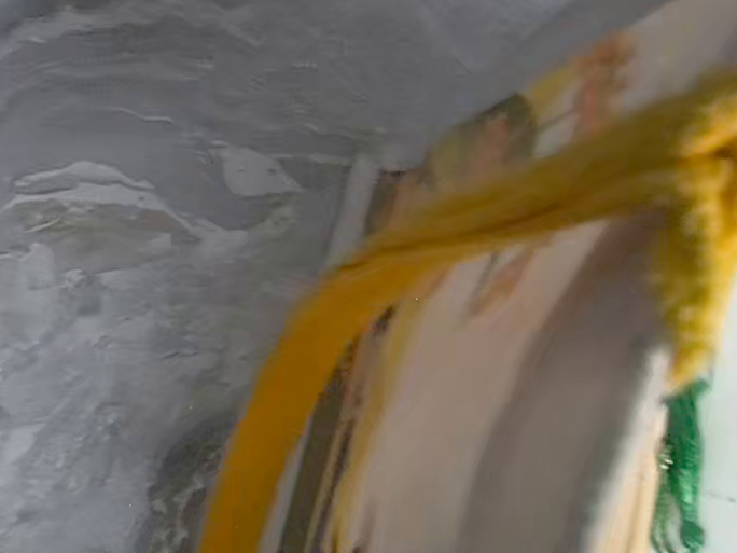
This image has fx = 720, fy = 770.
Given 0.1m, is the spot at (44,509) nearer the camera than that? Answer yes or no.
no

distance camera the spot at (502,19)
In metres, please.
0.337m

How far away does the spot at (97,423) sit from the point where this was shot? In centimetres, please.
27.4cm

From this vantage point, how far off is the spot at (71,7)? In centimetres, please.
29.5cm

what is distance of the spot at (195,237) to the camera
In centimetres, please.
29.4cm

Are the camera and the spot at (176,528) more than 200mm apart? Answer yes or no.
yes

